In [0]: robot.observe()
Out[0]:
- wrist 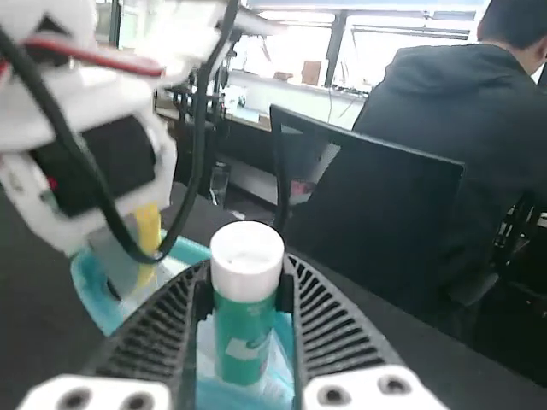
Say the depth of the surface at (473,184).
I'd say 0.689 m.
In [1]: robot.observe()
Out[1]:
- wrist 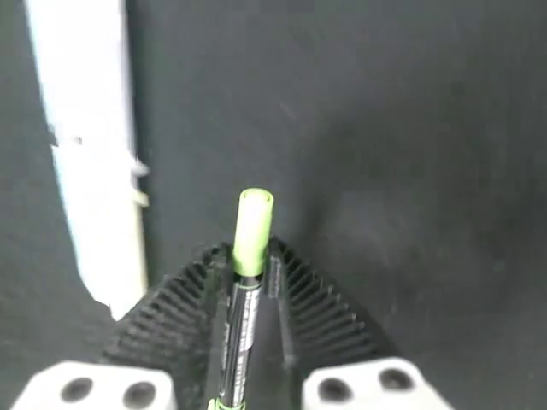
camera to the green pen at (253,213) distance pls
Depth: 0.116 m.
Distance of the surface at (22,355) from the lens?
The depth is 0.203 m.
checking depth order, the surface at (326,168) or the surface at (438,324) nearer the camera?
The surface at (326,168) is in front.
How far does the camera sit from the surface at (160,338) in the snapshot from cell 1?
Roughly 0.089 m from the viewpoint.
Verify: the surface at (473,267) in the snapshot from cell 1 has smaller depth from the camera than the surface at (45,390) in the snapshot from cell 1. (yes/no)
No
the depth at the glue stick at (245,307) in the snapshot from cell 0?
Roughly 0.119 m from the viewpoint.
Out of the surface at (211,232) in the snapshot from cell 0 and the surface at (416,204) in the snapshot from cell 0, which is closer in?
The surface at (211,232) in the snapshot from cell 0 is in front.
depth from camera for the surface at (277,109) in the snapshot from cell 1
About 0.137 m from the camera.
